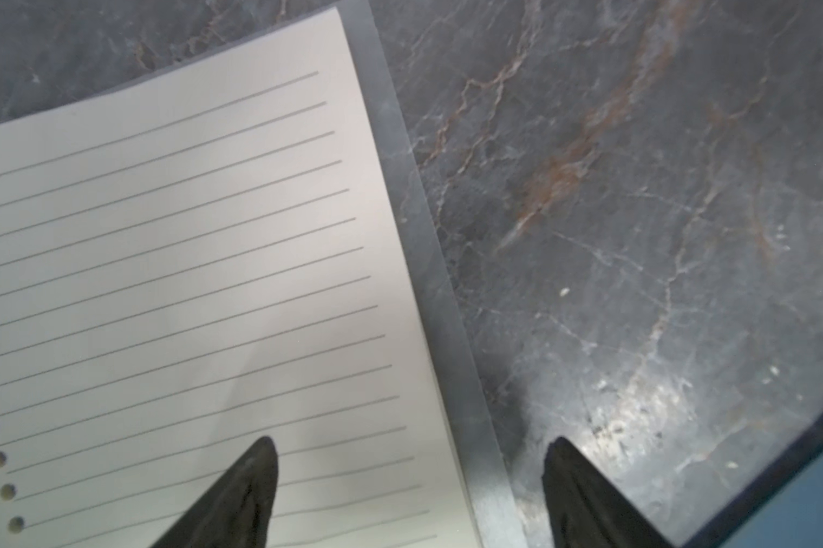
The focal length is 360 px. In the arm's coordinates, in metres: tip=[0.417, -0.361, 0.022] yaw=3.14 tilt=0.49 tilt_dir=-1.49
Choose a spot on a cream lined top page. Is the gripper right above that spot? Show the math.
Cream lined top page: at (170, 241)
Going straight down, the gripper lands at: (415, 428)
Gap right in the image ≈ -0.074 m
Gap up in the image ≈ 0.052 m
Image right, in the arm's axes = (cos(yaw), sin(yaw)) = (cos(3.14), sin(3.14)) = (-1.000, 0.002)
Image up, in the arm's axes = (-sin(yaw), cos(yaw)) = (-0.002, -1.000)
Move = gap right × image right + gap up × image up = -0.074 × (-1.000, 0.002) + 0.052 × (-0.002, -1.000) = (0.074, -0.052) m
New position = tip + move = (0.417, -0.361) + (0.074, -0.052) = (0.491, -0.413) m
Length of the move = √(0.074² + (-0.052)²) = 0.090 m
Lined up (within 0.02 m)? 0.090 ≥ 0.02, so no
